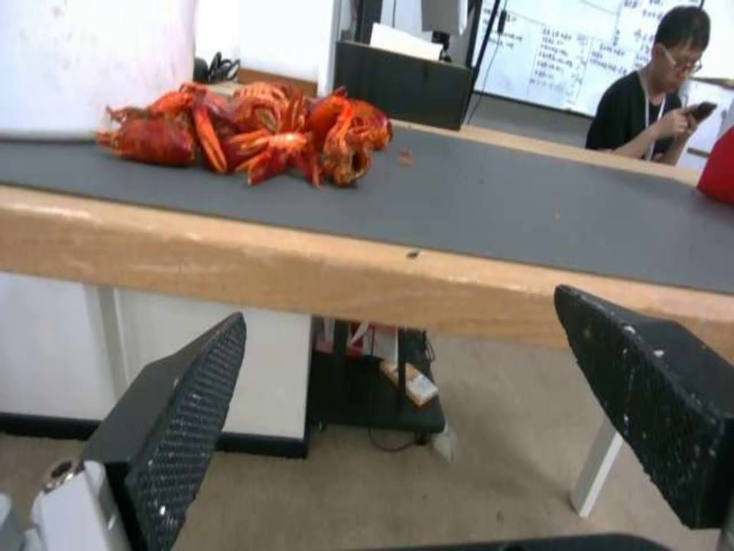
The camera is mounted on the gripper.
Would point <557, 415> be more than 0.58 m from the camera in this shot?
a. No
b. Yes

b.

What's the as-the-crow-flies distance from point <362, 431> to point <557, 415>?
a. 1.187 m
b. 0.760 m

b.

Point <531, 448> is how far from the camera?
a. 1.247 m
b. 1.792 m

a.

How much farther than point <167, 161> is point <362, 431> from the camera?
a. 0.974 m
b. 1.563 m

a.

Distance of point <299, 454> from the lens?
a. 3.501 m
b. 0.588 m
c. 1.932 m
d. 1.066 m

d.

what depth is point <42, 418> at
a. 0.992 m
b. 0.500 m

a.

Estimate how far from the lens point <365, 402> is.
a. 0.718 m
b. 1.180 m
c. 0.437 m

b.

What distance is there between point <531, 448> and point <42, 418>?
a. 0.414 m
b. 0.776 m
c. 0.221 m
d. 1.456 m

d.

